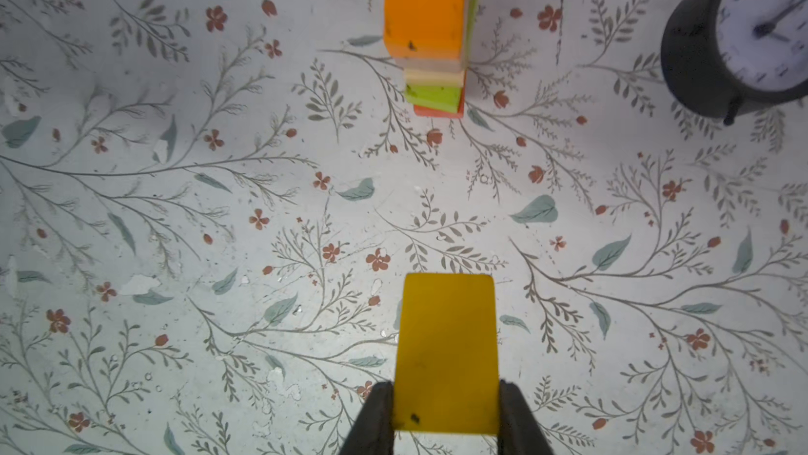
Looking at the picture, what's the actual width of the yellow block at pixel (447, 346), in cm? 3.0 cm
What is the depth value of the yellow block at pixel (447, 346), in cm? 9.9 cm
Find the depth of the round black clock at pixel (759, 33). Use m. 0.197 m
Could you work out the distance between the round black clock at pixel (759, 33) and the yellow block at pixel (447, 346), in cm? 25.5 cm
